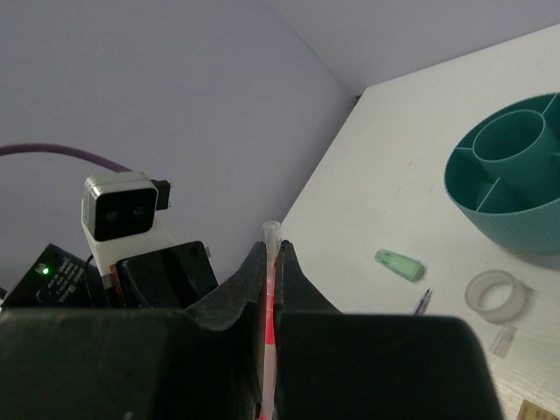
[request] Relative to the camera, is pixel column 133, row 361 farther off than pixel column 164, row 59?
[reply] No.
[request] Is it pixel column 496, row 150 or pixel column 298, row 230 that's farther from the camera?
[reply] Pixel column 298, row 230.
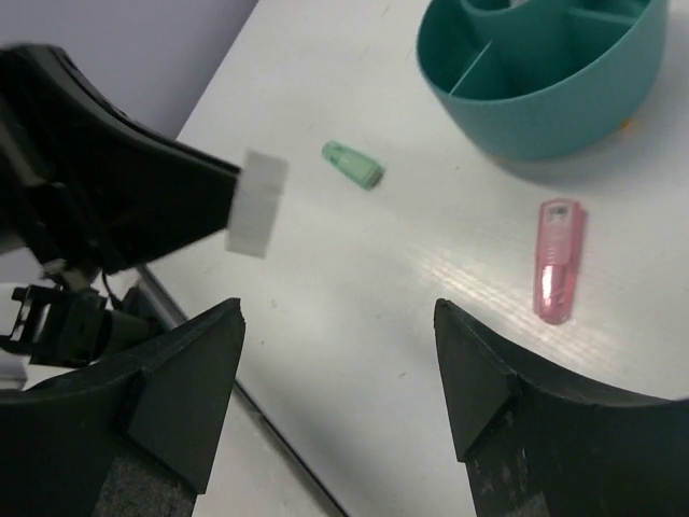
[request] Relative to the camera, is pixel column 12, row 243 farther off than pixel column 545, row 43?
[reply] No.
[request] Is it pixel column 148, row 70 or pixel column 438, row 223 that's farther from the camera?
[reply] Pixel column 148, row 70.
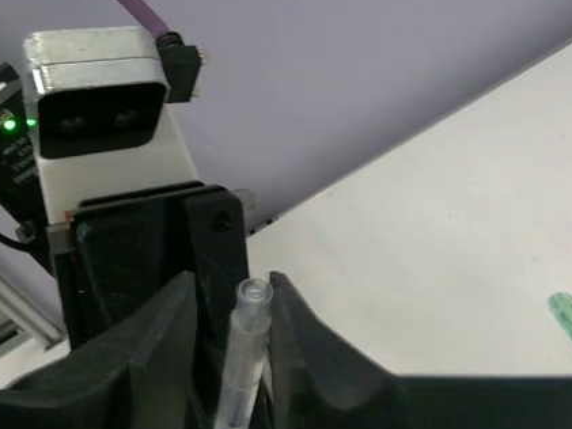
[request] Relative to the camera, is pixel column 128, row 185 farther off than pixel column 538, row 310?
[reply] No.
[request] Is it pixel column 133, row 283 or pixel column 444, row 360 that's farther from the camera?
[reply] Pixel column 444, row 360.
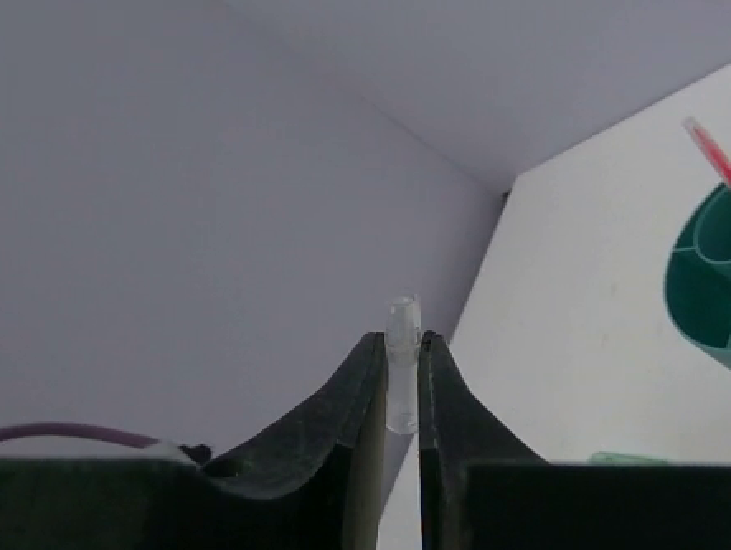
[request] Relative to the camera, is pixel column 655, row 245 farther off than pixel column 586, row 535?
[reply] Yes.
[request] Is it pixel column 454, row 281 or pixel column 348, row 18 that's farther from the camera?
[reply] Pixel column 454, row 281.
